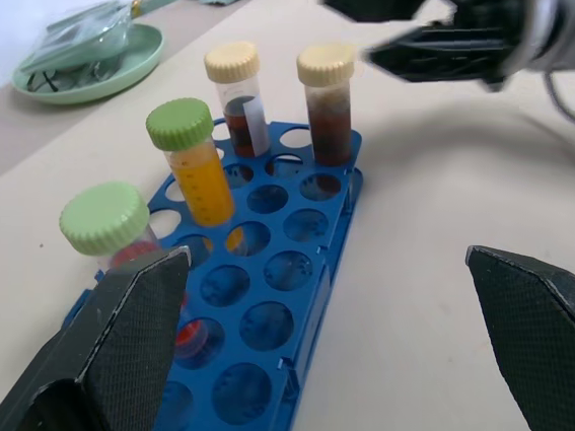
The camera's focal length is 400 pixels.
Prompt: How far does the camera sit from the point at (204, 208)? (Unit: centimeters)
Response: Looks like 24.0 cm.

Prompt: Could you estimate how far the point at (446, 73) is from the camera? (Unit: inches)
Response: It's roughly 9.2 in from the lens.

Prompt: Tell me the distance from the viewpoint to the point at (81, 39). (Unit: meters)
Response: Somewhere near 0.482 m.

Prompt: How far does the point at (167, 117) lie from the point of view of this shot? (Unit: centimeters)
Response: Maybe 20.9 cm.

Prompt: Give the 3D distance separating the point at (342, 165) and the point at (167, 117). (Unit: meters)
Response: 0.120 m

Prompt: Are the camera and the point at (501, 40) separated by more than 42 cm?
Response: no

